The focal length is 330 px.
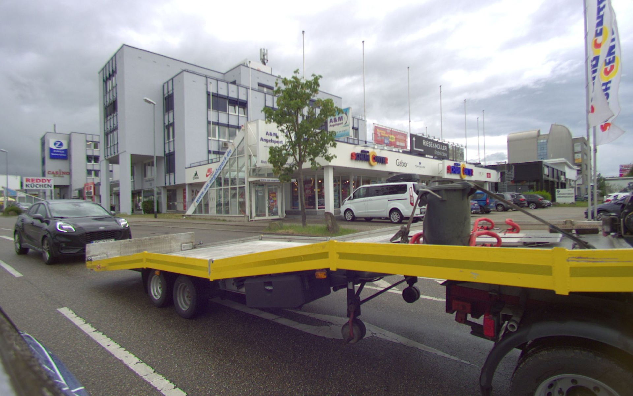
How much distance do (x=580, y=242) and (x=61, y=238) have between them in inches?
363

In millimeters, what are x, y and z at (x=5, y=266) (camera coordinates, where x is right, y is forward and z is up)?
(-7132, 7657, -1563)

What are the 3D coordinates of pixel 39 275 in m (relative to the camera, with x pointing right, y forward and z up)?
(-5.52, 6.68, -1.55)

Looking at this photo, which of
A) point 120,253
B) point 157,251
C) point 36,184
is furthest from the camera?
point 36,184

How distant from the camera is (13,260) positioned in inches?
333

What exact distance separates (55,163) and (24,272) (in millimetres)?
79831

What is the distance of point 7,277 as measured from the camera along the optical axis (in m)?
6.55

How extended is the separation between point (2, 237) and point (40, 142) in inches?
3148

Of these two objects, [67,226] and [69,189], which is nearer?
[67,226]

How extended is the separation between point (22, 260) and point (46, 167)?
7940 cm

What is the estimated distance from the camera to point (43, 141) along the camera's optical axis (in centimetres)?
7262

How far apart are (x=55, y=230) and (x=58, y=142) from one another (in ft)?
262

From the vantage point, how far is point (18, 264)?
781cm

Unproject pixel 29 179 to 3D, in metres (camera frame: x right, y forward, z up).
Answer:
(-43.58, 50.86, 2.69)

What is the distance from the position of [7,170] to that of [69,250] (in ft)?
179

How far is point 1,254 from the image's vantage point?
9478mm

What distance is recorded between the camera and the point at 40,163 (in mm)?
75707

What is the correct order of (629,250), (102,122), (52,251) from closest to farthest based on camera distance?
(629,250) < (52,251) < (102,122)

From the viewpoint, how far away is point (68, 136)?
235 feet

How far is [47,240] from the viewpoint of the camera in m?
7.60

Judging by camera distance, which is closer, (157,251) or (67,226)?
(157,251)

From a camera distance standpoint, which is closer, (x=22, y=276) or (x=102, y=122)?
(x=22, y=276)

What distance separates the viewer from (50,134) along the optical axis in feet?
229
